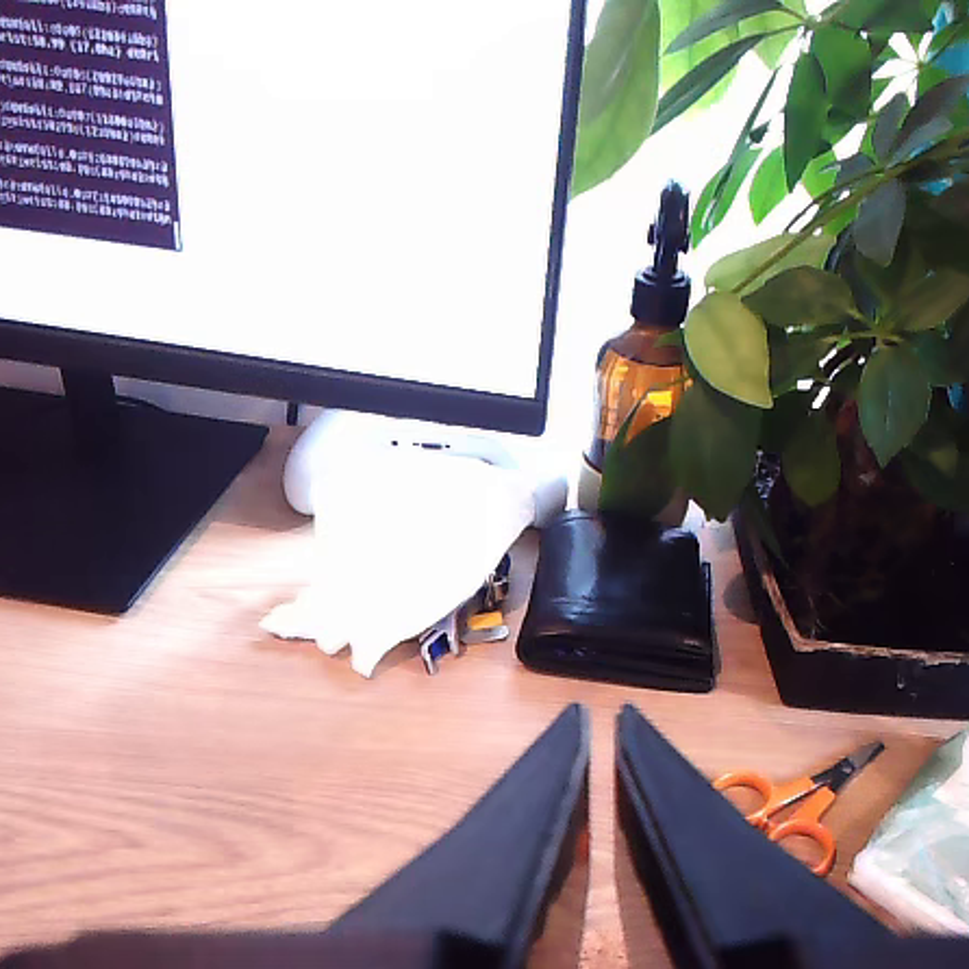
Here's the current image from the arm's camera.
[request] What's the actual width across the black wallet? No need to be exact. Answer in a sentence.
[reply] Side to side, the width of the black wallet is about 9 centimeters.
